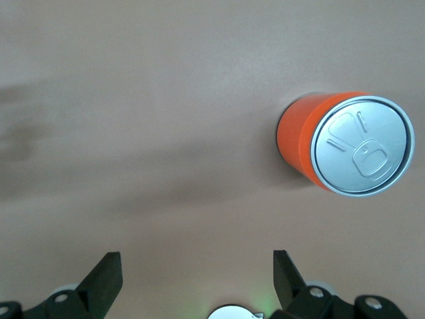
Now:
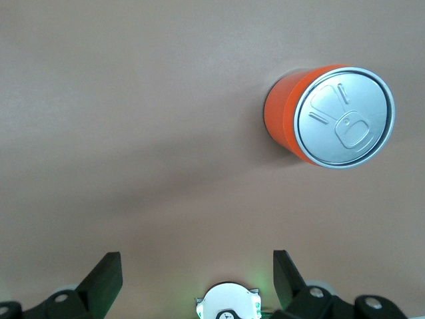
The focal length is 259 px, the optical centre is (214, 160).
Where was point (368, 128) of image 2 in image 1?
[386, 158]
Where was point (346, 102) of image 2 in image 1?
[365, 131]
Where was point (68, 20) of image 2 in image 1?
[87, 36]
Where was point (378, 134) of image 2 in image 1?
[396, 164]
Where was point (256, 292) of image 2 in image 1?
[260, 317]
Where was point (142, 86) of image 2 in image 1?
[156, 102]
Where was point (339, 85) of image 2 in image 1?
[358, 113]
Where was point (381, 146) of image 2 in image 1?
[399, 176]
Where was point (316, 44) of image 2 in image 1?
[331, 68]
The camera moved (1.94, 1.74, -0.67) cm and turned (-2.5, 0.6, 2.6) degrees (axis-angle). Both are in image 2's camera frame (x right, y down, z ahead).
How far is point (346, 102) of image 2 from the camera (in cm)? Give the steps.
Same point in image 1: (365, 131)
Lens distortion: small
Corrected for the turn = (365, 131) rotated by (2.5, -0.6, -2.6) degrees = (361, 113)
Disparity in x = 361 − 346 = 15 px
Pixels from centre = 361 − 214 = 147 px
Depth = (focal length × move right − pixels from centre × move ahead) ÷ disparity = (259 × 1.94 − 147 × (-0.67)) ÷ 15 = (502.46 − (-98.49)) ÷ 15 = 600.95 ÷ 15 = 40.1 cm
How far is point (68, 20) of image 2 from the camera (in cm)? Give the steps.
Same point in image 1: (87, 36)
Lens distortion: small
Corrected for the turn = (87, 36) rotated by (2.5, -0.6, -2.6) degrees = (75, 27)
Disparity in x = 75 − 68 = 7 px, too small to triangulate
Estimated depth ≈ 55.4 cm
